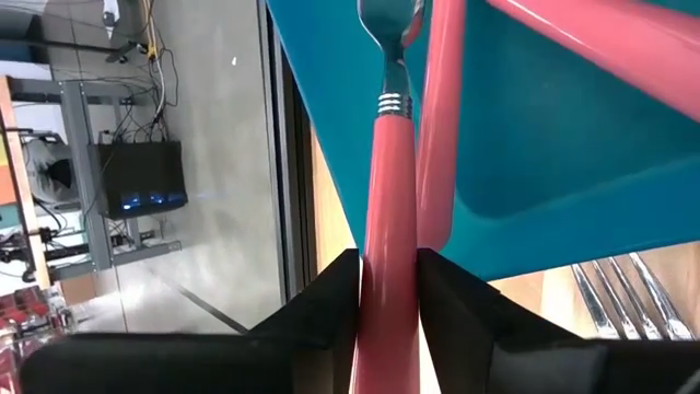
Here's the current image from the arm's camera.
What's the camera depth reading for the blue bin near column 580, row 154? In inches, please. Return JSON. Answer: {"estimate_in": 5.1}
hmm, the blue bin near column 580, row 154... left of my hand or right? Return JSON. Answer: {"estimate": "right"}
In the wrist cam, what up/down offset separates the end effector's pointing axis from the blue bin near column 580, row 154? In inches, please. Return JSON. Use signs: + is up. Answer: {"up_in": 1.1}
